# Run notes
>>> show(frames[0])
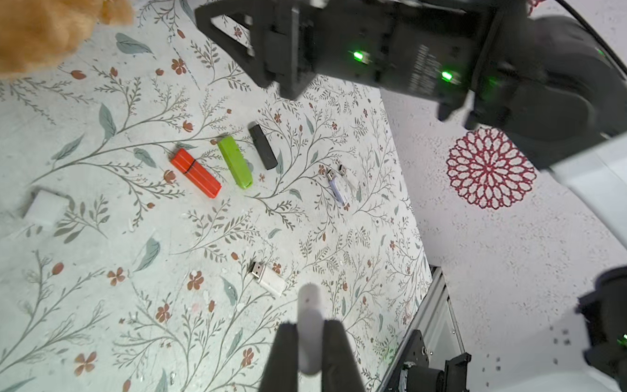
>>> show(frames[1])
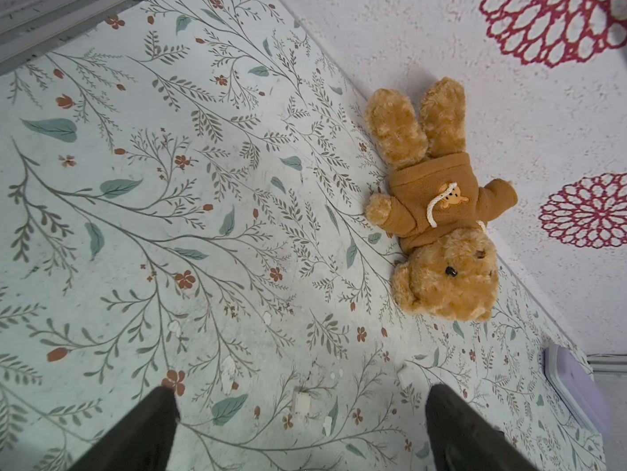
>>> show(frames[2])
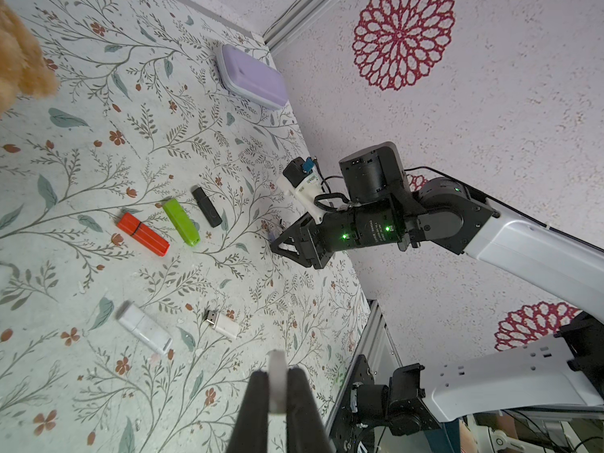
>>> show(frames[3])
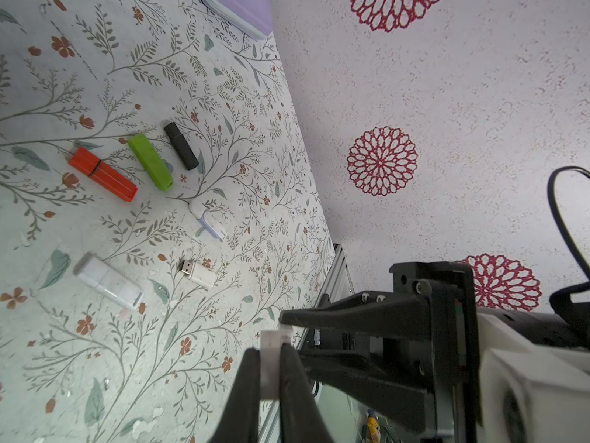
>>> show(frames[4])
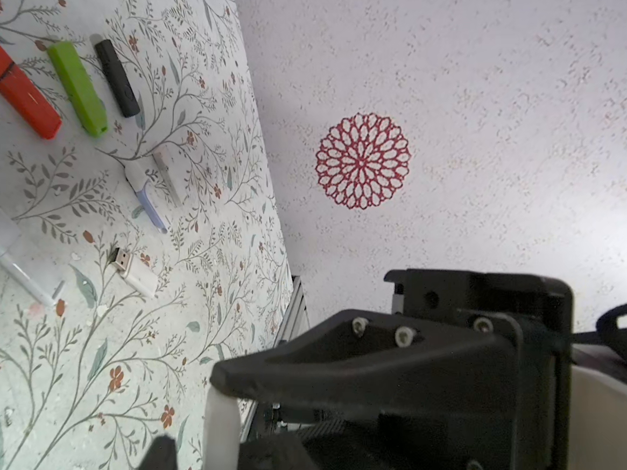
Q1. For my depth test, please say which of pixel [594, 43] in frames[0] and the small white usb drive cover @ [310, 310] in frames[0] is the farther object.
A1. pixel [594, 43] in frames[0]

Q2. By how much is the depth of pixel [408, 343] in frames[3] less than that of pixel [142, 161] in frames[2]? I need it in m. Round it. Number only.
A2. 0.15

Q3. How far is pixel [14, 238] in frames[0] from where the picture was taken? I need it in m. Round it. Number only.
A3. 0.21

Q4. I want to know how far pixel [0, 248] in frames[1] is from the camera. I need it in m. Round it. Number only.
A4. 0.20

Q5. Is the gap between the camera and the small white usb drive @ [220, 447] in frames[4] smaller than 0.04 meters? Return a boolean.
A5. false

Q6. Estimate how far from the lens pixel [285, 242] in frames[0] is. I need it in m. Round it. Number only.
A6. 0.38

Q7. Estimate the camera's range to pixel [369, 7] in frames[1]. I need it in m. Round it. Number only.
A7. 0.44

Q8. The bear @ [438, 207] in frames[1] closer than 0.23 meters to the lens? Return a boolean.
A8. false

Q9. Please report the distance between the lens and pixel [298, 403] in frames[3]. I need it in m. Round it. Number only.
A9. 0.07

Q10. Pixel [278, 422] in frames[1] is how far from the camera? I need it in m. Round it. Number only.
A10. 0.27

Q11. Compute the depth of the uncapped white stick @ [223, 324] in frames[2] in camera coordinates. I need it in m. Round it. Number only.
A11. 0.31

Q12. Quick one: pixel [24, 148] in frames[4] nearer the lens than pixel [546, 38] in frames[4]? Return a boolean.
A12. true

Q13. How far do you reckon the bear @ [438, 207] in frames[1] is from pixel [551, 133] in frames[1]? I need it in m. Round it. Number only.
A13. 0.24

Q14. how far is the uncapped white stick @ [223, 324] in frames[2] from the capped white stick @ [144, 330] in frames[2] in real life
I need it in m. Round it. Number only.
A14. 0.09

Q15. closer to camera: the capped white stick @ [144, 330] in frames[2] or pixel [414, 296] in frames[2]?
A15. capped white stick @ [144, 330] in frames[2]

